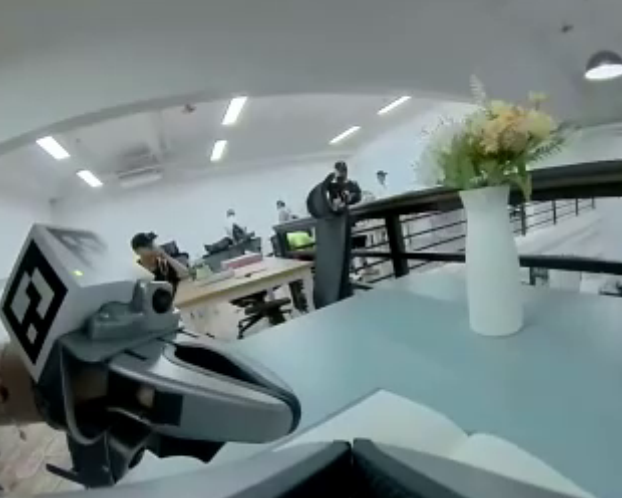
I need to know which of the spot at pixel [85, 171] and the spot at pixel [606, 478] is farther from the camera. spot at pixel [85, 171]
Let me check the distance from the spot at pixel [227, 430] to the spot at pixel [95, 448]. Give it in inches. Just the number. 3.2
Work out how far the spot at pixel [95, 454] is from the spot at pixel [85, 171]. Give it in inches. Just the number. 245.6
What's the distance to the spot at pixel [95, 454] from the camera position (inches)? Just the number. 5.3
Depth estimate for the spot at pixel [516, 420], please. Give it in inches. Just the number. 9.3
